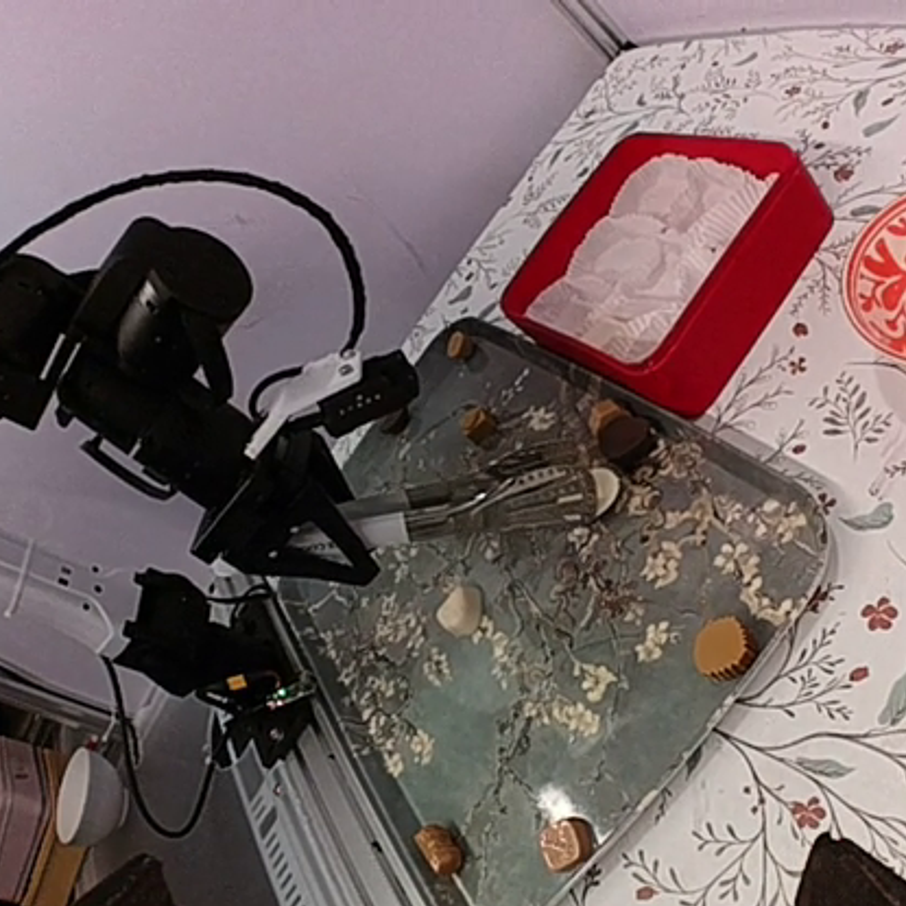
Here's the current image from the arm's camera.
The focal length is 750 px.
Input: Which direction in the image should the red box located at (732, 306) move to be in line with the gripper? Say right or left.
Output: left
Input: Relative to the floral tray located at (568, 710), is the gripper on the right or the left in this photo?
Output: left
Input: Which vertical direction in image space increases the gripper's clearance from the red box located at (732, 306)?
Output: down
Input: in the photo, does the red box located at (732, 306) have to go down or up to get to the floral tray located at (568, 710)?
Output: down
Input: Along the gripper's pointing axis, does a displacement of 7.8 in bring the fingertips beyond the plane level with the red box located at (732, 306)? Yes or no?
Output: No
